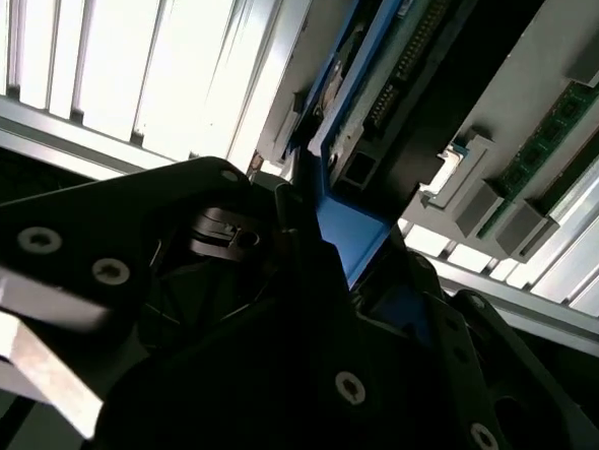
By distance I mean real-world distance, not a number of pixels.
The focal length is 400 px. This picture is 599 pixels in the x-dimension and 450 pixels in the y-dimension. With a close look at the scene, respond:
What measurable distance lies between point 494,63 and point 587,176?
0.744ft

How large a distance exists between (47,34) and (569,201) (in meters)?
0.355

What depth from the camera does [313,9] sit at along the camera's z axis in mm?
221

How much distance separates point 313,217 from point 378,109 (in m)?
0.035

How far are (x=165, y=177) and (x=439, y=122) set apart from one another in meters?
0.072

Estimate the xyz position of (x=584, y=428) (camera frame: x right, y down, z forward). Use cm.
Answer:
(6.3, 4.5, 8.9)

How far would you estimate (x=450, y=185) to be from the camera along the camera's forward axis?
0.854ft

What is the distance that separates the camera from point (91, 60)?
0.240 m

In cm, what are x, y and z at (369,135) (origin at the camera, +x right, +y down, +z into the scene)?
(1.9, -2.5, 11.1)

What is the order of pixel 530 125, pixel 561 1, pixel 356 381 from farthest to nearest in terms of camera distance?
1. pixel 530 125
2. pixel 561 1
3. pixel 356 381

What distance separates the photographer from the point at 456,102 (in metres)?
0.103

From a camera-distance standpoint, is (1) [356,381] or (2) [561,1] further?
(2) [561,1]

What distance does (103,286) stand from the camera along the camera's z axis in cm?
6.6

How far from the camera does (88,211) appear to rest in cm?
7.8

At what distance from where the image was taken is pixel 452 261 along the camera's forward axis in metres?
0.312

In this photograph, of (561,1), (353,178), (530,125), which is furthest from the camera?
(530,125)

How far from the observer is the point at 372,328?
0.297 ft

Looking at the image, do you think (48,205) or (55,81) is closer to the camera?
(48,205)

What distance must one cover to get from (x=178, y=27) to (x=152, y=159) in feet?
0.285

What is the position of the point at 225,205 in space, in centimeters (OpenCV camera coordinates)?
(-1.9, -0.5, 10.5)

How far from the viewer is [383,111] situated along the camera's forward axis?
4.30 inches

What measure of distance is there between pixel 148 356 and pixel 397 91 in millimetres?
87
